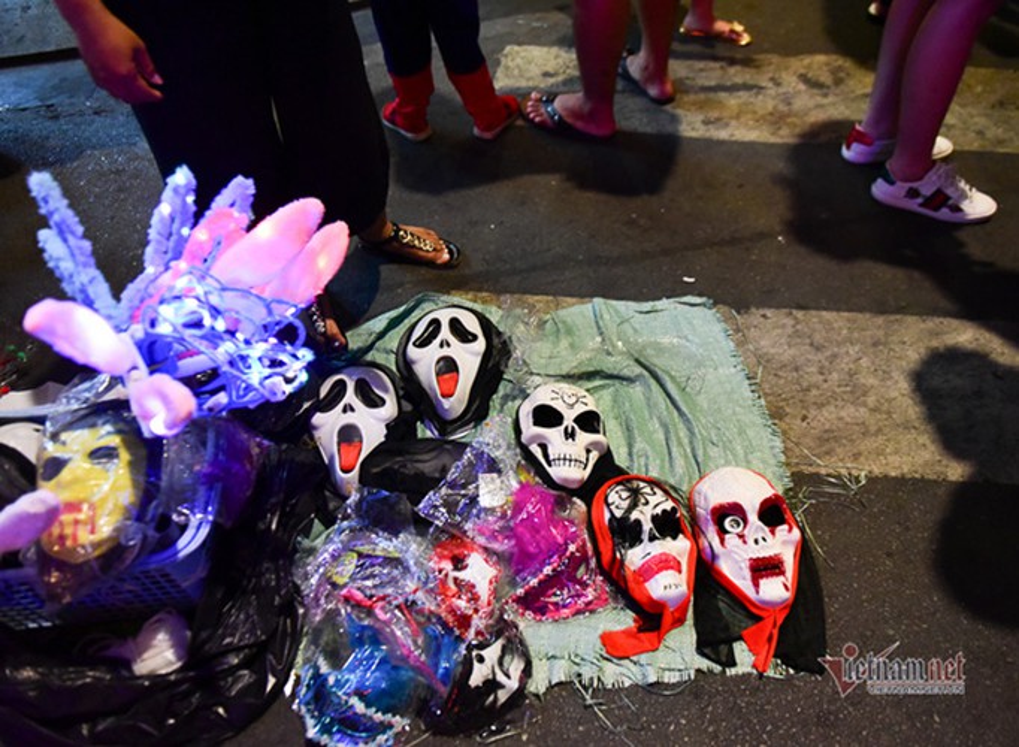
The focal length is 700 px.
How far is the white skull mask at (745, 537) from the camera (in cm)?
134.6
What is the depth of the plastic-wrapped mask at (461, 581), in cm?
128.2
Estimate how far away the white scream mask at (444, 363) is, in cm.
156.8
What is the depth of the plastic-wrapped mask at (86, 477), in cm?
101.2
